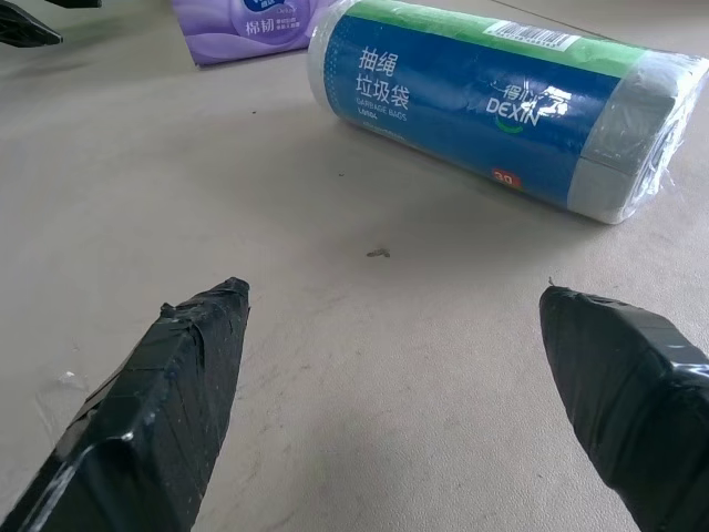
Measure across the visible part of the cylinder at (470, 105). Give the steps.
True span ~ 15.5 cm
Edges: (308, 74), (678, 145)
Span in the image = sqrt((678 - 308)**2 + (145 - 74)**2) = 377 px
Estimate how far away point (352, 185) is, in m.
0.197
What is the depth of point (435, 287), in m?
0.154
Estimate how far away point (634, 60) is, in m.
0.139
